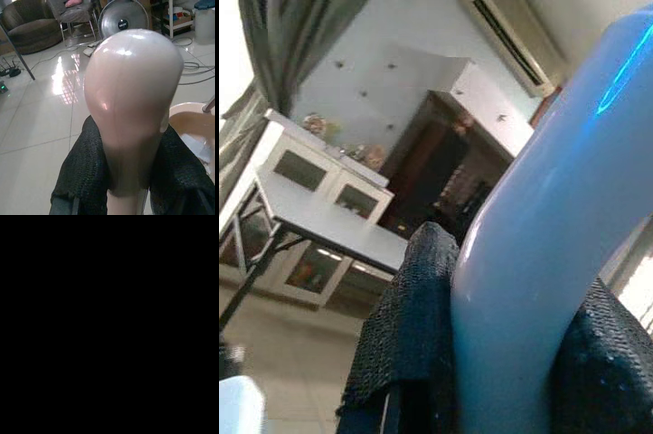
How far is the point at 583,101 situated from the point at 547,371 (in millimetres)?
46

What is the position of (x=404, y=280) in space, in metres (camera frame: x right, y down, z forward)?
(-0.006, 0.012, 0.068)

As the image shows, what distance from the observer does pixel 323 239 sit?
0.947 m

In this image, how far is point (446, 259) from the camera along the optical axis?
0.241 feet

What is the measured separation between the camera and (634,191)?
5.8cm

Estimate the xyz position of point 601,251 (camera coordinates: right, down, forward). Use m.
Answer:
(0.028, 0.006, 0.060)

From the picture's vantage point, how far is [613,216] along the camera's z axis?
58 millimetres

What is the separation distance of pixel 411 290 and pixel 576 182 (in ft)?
0.109

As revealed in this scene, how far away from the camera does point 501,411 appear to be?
62mm

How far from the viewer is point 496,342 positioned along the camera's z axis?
60 mm

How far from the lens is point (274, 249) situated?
0.914 m

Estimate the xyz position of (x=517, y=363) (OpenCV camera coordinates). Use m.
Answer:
(0.014, 0.024, 0.060)

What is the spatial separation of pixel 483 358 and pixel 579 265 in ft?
0.072

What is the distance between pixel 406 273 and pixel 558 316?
0.092 feet

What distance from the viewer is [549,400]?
61 mm

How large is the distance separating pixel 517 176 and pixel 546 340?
0.028 meters

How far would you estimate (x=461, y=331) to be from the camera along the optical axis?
60 mm
